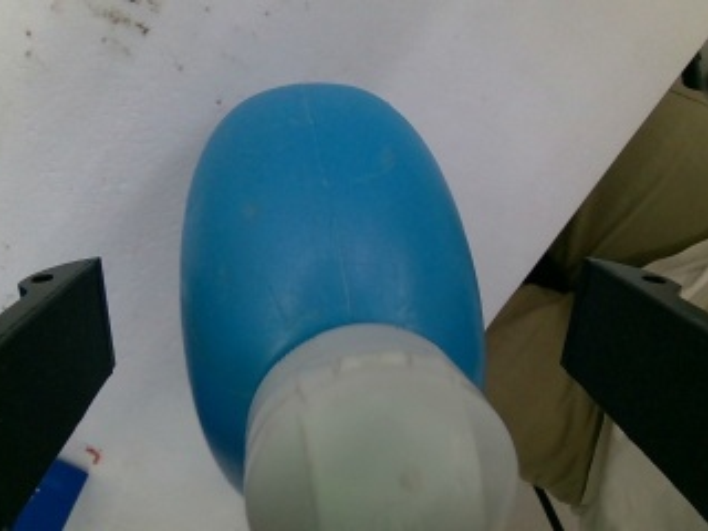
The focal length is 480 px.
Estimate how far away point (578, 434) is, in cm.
40.8
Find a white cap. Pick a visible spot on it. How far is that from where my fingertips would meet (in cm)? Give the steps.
Where the fingertips would meet: pixel (335, 297), depth ≈ 11.4 cm
White cap: pixel (381, 452), depth ≈ 5.1 cm
Ahead = object depth − fingertip depth = 5.1 − 11.4 = -6.3 cm
Right of the fingertips ≈ 0.0 cm
Down from the fingertips ≈ 1.3 cm
Total distance = √(ahead² + right² + down²) = √((-6.3)² + 0.0² + 1.3²) = 6.4 cm
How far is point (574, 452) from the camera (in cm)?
40.8
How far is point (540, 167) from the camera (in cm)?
24.2
